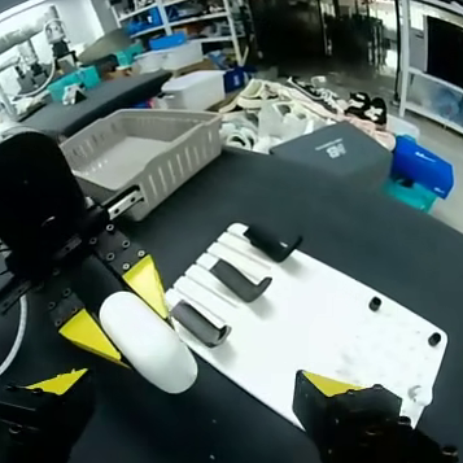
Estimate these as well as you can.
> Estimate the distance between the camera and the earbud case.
0.110m
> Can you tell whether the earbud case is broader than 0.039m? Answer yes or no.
no
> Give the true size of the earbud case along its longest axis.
0.056m
